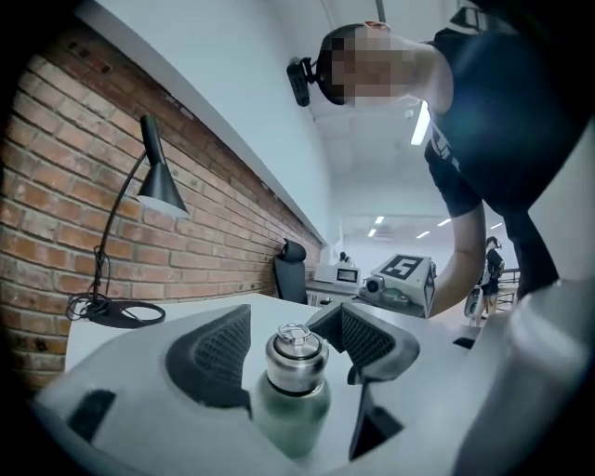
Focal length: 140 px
What's the depth to the silver screw lid at 295,347? Tell me briefly.
0.09 m.
Is it point 390,235 or point 224,323 that's closer to the camera? Answer in a sentence.
Point 224,323 is nearer.
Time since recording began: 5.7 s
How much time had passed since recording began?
5.7 seconds had passed since recording began.
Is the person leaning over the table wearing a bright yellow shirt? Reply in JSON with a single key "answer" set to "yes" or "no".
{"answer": "no"}
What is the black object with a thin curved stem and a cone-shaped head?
It is a desk lamp.
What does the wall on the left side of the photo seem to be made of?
It seems to be made of reddish-brown bricks.
Order point 268,355 and point 323,236 by distance to the camera: which is closest? Answer in a sentence.
Point 268,355 sits closer.
How far off is point 390,235 from the silver screw lid at 295,347? Tell me briefly.
approx 4.44 m
